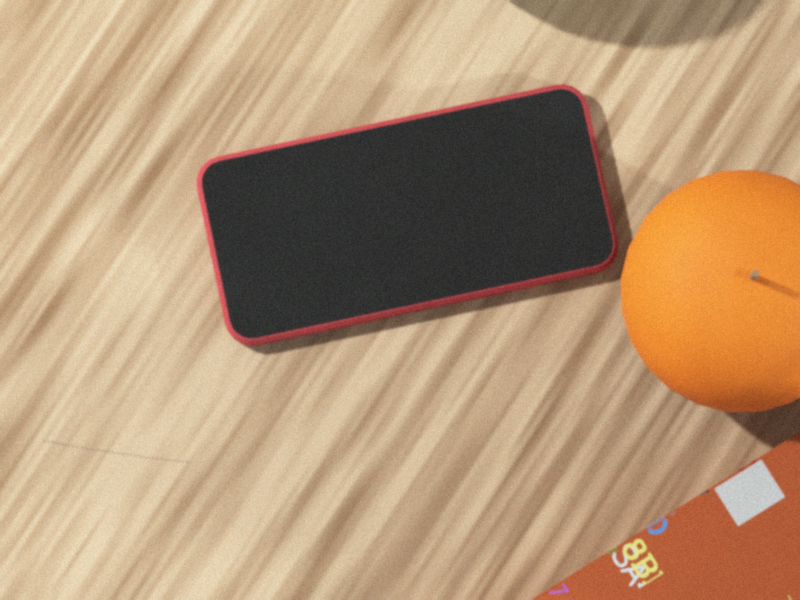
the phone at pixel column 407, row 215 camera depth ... 1.096 m
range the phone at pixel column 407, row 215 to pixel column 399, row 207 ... 0.004 m
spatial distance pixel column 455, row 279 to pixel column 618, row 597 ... 0.127 m
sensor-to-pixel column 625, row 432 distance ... 1.094 m
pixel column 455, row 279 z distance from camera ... 1.093 m
